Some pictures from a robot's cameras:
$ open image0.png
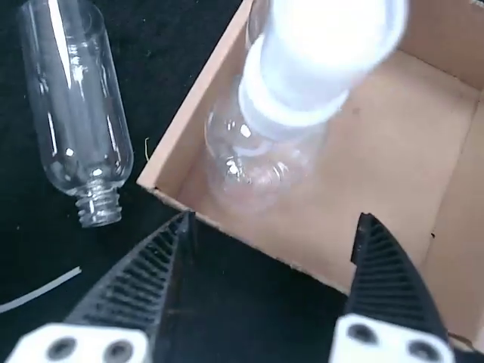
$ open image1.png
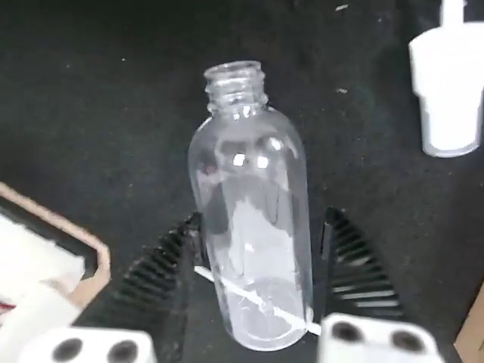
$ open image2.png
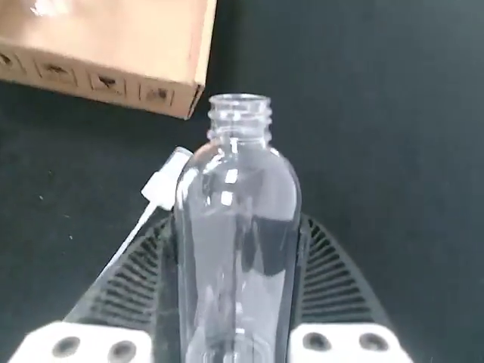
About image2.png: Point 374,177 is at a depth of 29.8 cm.
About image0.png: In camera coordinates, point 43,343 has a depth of 7.4 cm.
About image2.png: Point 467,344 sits 27.8 cm from the camera.
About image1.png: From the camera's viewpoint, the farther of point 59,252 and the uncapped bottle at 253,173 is point 59,252.
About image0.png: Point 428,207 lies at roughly 19.0 cm from the camera.
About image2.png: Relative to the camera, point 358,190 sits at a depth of 29.1 cm.
